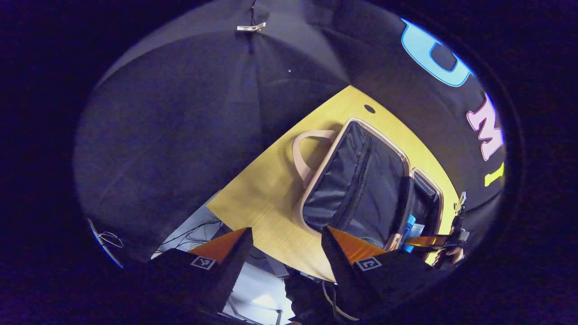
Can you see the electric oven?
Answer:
no
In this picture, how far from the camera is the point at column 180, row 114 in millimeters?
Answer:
356
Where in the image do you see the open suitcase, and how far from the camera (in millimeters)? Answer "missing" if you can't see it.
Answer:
column 361, row 180, 281 millimeters
